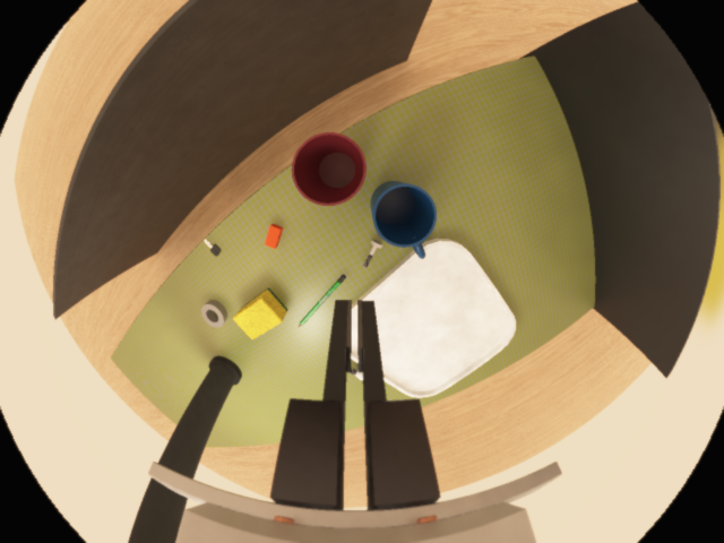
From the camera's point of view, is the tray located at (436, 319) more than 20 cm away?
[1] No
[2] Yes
[2]
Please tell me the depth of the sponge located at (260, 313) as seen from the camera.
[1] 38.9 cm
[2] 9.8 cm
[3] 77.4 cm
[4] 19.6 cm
[1]
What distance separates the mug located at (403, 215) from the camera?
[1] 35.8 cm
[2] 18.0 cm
[1]
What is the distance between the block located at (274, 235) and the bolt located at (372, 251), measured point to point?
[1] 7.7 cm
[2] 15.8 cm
[2]
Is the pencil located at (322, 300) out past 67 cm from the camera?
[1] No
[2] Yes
[1]
